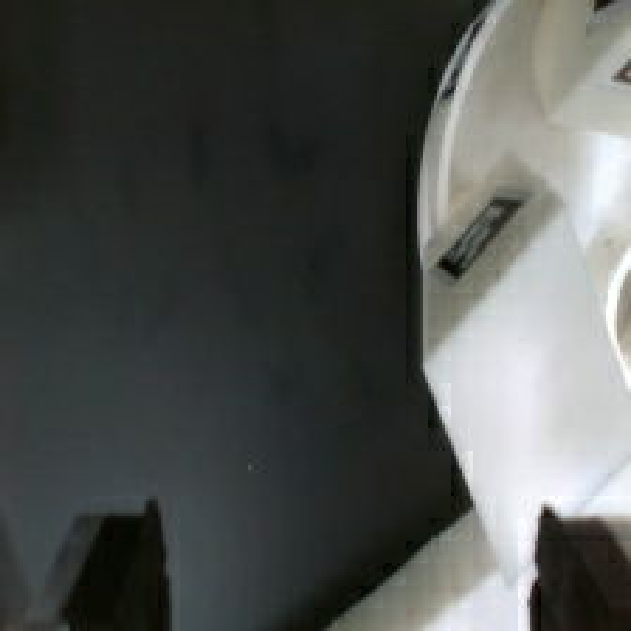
Prompt: How much distance separates the camera from point [207, 249]? Report lengths in centimeters.
Response: 18.6

Prompt: How much distance separates the camera from point [553, 235]? Report lengths in centimeters.
Response: 10.1

Prompt: How much distance separates the camera from point [570, 128]? Report lengths in centimeters.
Response: 16.9

Prompt: How much distance separates the camera from point [184, 435]? Report lengths in centimeters.
Response: 19.4

Prompt: How much distance separates the camera from point [283, 508]? Report lengths in centimeters.
Response: 19.7

